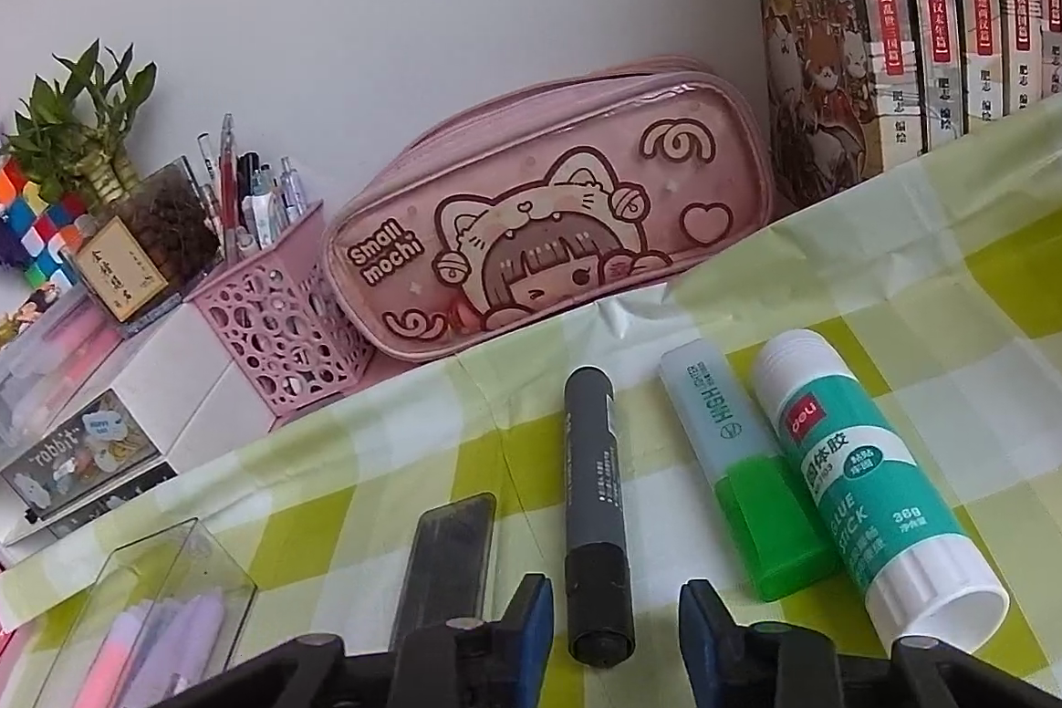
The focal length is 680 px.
With scissors working down from the picture's top, which of the pink pouch or the glue do they reach first? -> the pink pouch
To find the glue in the image after spotting the pink pouch, should I look right or left? -> right
With a gradient filter shading the lower part of the frame, which of the pink pouch or the glue receives heavier shading? -> the glue
